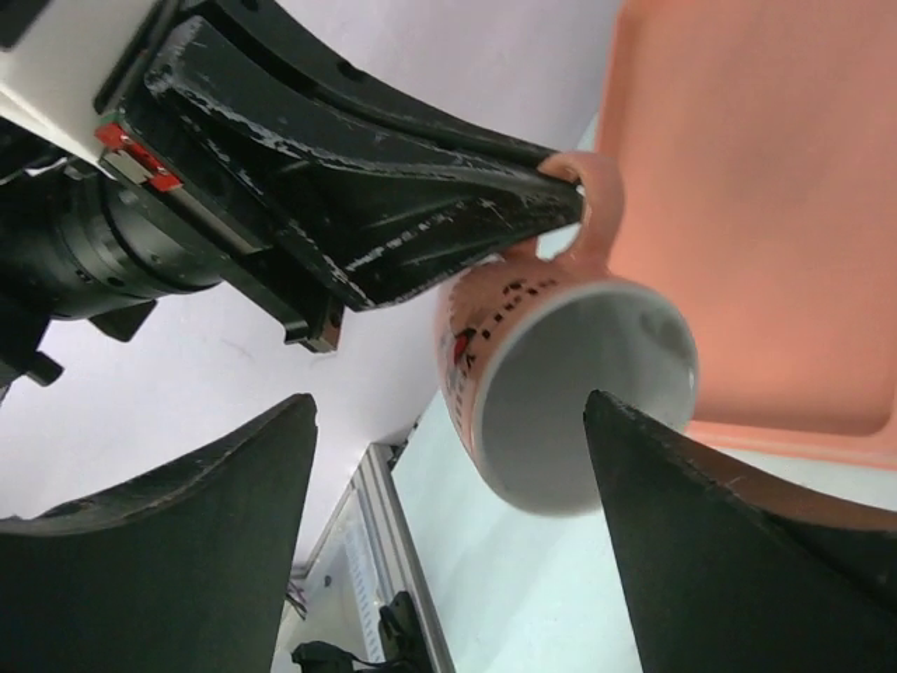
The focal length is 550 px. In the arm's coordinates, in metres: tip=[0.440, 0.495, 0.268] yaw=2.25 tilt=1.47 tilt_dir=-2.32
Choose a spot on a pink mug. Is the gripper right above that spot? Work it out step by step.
Pink mug: at (593, 335)
Where the gripper would land: (500, 415)
Gap right in the picture ≈ 0.022 m
Gap up in the picture ≈ 0.022 m
Picture right, in the arm's axes = (cos(yaw), sin(yaw)) = (cos(2.25), sin(2.25)) = (-0.628, 0.778)
Picture up, in the arm's axes = (-sin(yaw), cos(yaw)) = (-0.778, -0.628)
Move = gap right * picture right + gap up * picture up = 0.022 * (-0.628, 0.778) + 0.022 * (-0.778, -0.628) = (-0.031, 0.003) m
Goal = tip + move = (0.440, 0.495) + (-0.031, 0.003) = (0.409, 0.498) m
Distance to move = sqrt((-0.031)^2 + 0.003^2) = 0.031 m
Lined up (within 0.02 m)? 0.031 >= 0.02, so no
